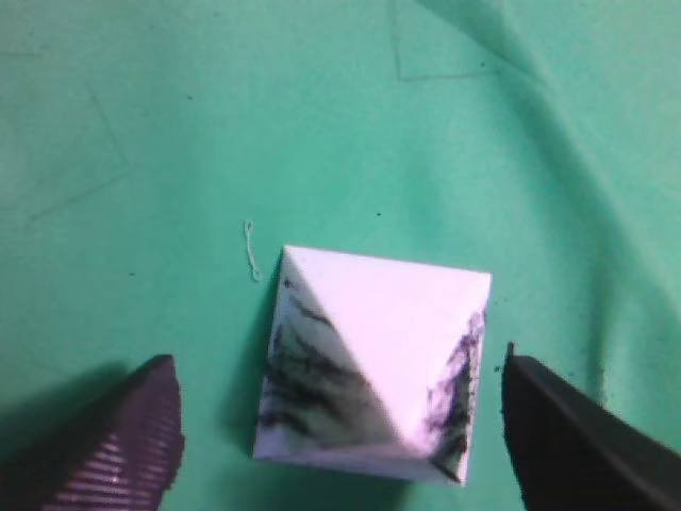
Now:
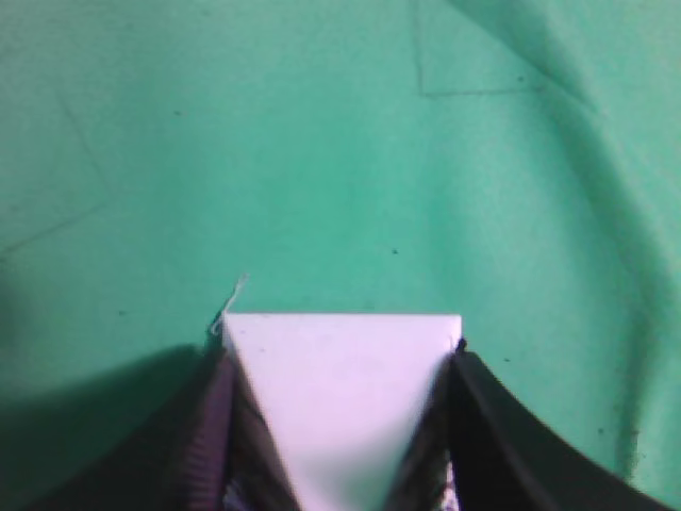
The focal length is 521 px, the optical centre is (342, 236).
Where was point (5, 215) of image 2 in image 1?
[36, 187]
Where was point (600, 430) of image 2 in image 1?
[570, 370]
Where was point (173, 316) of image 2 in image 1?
[185, 275]
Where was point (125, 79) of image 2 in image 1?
[143, 69]
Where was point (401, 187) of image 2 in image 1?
[384, 157]
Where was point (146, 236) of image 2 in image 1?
[161, 204]
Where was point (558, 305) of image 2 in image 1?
[525, 257]
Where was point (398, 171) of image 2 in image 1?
[381, 143]
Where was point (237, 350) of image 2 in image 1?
moved
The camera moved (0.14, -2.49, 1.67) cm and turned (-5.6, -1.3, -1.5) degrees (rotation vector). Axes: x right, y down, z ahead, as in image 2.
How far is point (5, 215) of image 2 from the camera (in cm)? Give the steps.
In image 1: (36, 187)
Lens distortion: small
Without the rotation = (36, 187) rotated by (5.6, 1.3, 1.5) degrees = (49, 128)
Disparity in y = 128 - 215 = -87 px
Pixels from centre = 128 - 236 = -108 px
Depth = (focal length * move down - pixels from centre * move ahead) / disparity = (521 * (-2.49) - (-108) * 1.67) / (-87) = (-1297.29 - (-180.36)) / (-87) = -1116.93 / (-87) = 12.8 cm
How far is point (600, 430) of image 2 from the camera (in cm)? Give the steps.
In image 1: (570, 370)
Lens distortion: small
Without the rotation = (570, 370) rotated by (5.6, 1.3, 1.5) degrees = (576, 324)
Disparity in y = 324 - 430 = -106 px
Pixels from centre = 324 - 236 = 88 px
Depth = (focal length * move down - pixels from centre * move ahead) / disparity = (521 * (-2.49) - 88 * 1.67) / (-106) = (-1297.29 - 146.96) / (-106) = -1444.25 / (-106) = 13.6 cm
